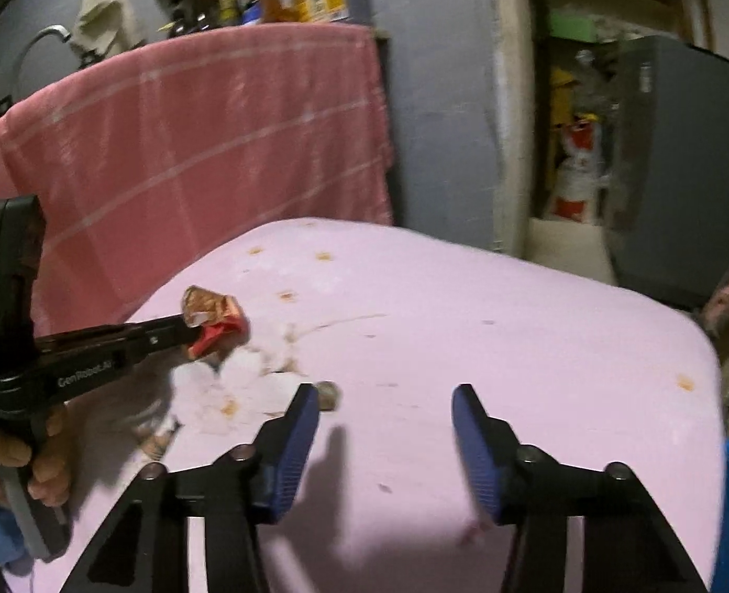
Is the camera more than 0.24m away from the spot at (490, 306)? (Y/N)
N
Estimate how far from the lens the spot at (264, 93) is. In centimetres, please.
31.9cm
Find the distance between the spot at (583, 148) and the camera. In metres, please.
1.033m
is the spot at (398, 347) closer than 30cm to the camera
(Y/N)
Y
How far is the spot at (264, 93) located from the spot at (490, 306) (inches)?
13.7in
